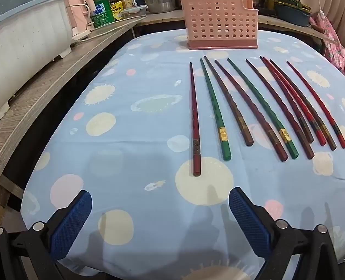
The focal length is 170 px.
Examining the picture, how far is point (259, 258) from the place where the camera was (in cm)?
9.6

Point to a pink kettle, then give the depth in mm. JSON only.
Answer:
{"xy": [80, 10], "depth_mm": 469}

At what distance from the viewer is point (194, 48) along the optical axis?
35.7 centimetres

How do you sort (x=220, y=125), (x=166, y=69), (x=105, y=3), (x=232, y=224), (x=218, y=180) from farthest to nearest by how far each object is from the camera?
(x=105, y=3) > (x=166, y=69) > (x=220, y=125) > (x=218, y=180) > (x=232, y=224)

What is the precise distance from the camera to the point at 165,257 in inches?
4.30

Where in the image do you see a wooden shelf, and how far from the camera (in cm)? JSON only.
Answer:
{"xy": [48, 94], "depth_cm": 21.0}

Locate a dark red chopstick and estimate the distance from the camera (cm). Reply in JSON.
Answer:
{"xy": [195, 124], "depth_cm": 19.4}

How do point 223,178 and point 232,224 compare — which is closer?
point 232,224

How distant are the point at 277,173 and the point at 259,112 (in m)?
0.085

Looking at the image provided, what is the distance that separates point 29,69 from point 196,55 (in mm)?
364

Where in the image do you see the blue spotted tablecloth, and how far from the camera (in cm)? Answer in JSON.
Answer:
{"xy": [130, 138], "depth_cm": 19.8}

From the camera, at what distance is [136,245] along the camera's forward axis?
0.118 m

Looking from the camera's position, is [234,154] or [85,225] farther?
[234,154]

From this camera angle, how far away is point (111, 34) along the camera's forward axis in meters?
0.395

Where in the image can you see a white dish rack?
(2, 64)

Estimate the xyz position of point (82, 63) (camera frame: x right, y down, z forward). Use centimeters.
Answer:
(-18.2, -15.8, 28.4)

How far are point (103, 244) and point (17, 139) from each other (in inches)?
7.13

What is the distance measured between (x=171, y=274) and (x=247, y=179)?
10.6 cm

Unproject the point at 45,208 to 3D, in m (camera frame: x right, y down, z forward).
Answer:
(-0.147, 0.081, 0.142)

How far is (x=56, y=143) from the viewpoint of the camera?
0.213 m

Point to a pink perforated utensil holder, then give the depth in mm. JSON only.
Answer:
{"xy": [218, 22], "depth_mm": 303}

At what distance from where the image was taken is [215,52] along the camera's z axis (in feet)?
1.102

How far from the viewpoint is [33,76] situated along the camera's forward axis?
300mm
